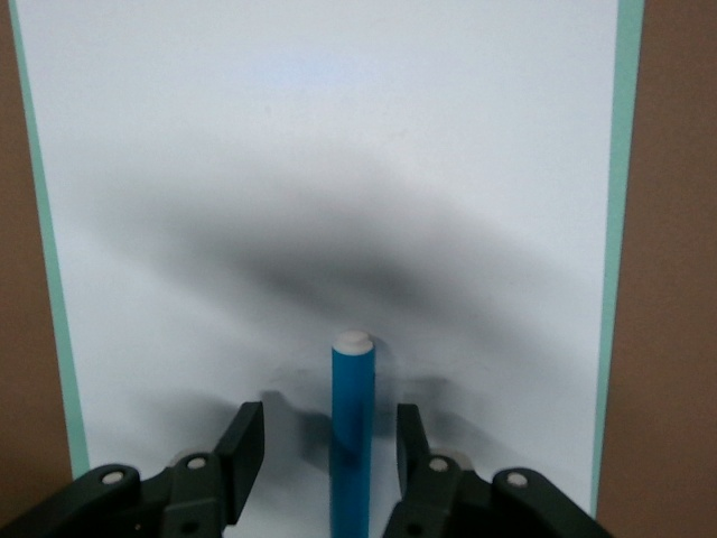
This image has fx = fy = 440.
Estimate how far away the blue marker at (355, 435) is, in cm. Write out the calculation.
True size ≈ 1.5 cm
Edge pixels: (332, 435), (372, 436)
Size in the image = √((372 - 332)² + (436 - 435)²) = 40 px
Distance from the camera = focal length × true size / size in the image = 440 × 1.5 / 40 = 16.5 cm
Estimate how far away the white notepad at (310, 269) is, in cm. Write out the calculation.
True size ≈ 22.0 cm
Edge pixels: (47, 269), (617, 269)
Size in the image = 617 - 47 = 570 px
Distance from the camera = focal length × true size / size in the image = 440 × 22.0 / 570 = 17.0 cm
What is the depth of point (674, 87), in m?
0.153
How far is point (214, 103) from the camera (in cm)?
15.6
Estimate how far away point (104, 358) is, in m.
0.173
